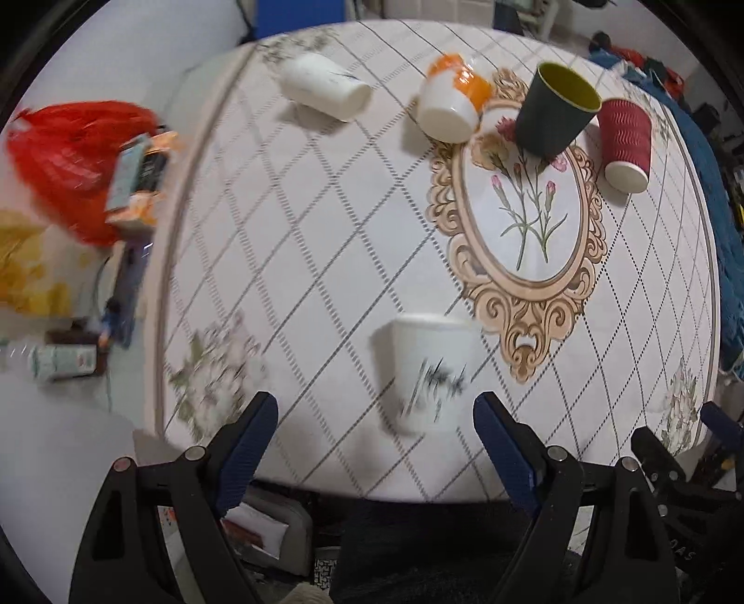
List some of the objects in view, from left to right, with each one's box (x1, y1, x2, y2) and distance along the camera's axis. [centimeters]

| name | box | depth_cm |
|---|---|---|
| white paper cup | [279, 53, 372, 122] | 22.4 |
| white paper cup | [392, 314, 480, 433] | 19.1 |
| orange and white cup | [417, 54, 492, 143] | 20.1 |

